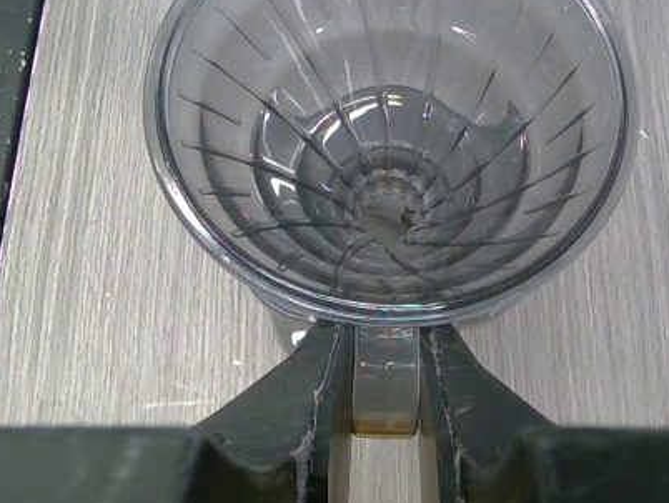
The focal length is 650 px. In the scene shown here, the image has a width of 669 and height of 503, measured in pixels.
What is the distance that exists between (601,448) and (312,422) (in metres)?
0.054

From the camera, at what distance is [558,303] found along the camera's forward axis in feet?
1.236

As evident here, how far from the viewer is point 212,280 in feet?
1.203

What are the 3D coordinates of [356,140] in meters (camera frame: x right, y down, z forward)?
(0.007, -0.032, 0.191)

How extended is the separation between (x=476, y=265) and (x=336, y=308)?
3.6cm

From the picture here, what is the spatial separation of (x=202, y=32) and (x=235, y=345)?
9.14 inches

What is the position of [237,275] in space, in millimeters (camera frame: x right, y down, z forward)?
(-18, 5, 127)

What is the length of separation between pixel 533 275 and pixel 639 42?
381mm

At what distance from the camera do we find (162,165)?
0.134m

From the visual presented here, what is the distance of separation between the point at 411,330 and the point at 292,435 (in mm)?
51

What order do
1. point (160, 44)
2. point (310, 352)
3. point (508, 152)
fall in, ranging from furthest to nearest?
point (508, 152) > point (160, 44) > point (310, 352)

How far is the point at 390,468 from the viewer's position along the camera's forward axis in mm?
347

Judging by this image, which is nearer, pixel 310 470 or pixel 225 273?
pixel 310 470

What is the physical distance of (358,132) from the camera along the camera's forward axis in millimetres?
191

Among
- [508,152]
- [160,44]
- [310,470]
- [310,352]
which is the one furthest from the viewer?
[508,152]

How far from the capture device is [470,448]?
0.071 meters

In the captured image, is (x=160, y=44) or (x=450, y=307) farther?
(x=160, y=44)

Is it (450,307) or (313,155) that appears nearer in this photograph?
(450,307)

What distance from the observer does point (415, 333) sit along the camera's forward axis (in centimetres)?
12.4

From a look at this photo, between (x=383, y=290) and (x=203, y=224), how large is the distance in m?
0.037

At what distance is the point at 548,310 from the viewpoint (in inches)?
14.78

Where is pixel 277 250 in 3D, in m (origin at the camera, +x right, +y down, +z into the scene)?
(-0.012, 0.000, 0.142)

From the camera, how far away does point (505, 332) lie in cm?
37.1
